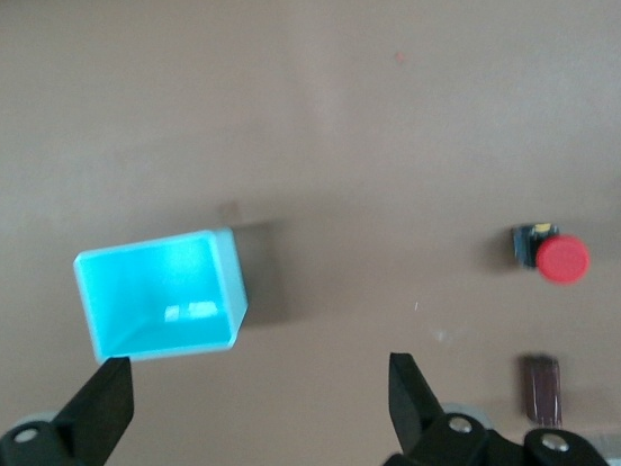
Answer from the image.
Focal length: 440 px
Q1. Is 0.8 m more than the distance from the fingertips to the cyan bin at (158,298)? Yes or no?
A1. Yes

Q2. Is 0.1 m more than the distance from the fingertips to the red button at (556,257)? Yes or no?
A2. No

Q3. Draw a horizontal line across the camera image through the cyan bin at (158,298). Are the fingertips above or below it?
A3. Below

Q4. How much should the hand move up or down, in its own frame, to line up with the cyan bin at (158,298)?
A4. 0.074 m down

